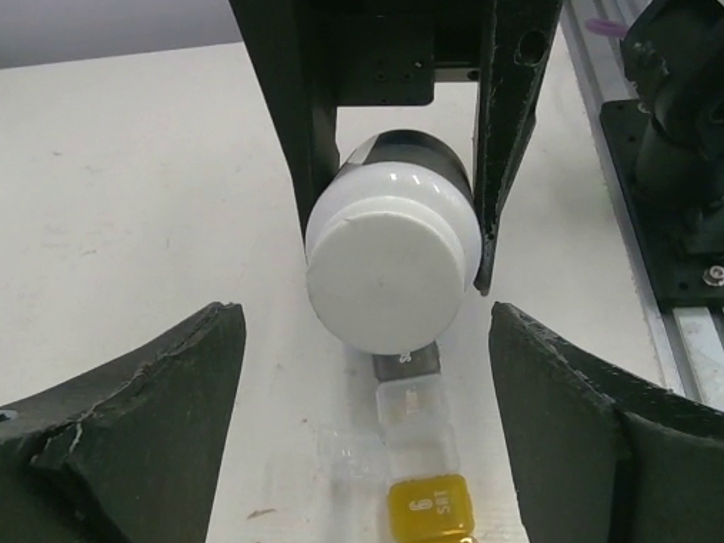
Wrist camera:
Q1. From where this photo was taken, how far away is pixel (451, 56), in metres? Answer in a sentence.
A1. Along the camera's viewing axis, pixel (451, 56) is 0.201 m out.

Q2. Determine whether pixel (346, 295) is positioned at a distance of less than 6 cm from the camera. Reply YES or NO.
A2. NO

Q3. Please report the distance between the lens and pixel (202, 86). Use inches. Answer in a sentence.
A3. The depth of pixel (202, 86) is 22.4 in.

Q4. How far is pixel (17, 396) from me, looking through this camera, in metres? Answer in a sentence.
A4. Relative to the camera, pixel (17, 396) sits at a depth of 0.386 m.

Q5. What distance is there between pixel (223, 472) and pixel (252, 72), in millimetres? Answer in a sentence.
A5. The straight-line distance between pixel (223, 472) and pixel (252, 72) is 402 mm.

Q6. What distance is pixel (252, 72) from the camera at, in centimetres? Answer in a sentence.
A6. In camera coordinates, pixel (252, 72) has a depth of 57.0 cm.

